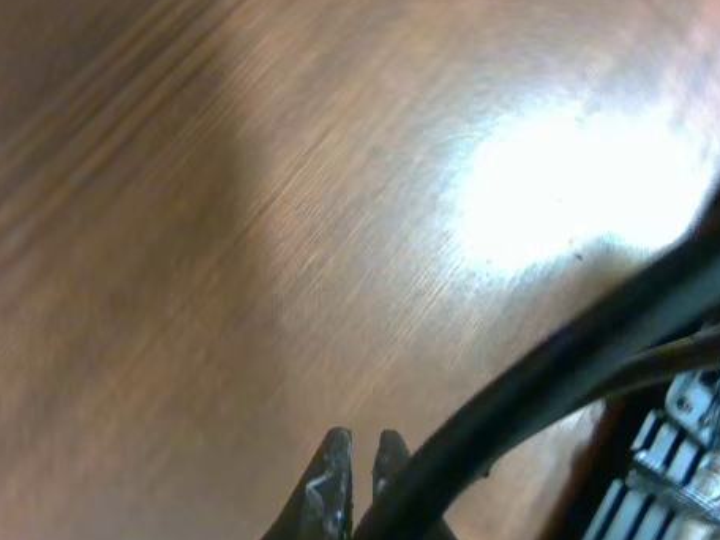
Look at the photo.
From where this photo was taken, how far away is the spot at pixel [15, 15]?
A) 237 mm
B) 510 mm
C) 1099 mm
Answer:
A
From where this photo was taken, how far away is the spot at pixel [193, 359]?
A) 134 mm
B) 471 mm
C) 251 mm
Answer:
C
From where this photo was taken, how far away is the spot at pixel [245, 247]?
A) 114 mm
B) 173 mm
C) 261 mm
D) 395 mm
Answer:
C
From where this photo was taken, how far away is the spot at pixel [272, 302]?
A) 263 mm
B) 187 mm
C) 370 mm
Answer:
A
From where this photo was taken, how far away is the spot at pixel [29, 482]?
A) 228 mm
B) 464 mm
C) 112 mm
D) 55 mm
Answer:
A
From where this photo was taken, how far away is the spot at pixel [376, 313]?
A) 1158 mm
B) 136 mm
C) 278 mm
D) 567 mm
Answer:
C
